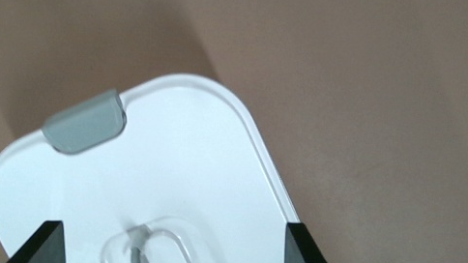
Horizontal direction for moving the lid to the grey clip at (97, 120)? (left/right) Left
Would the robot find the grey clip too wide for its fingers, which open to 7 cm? No
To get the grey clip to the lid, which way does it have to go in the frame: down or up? Down
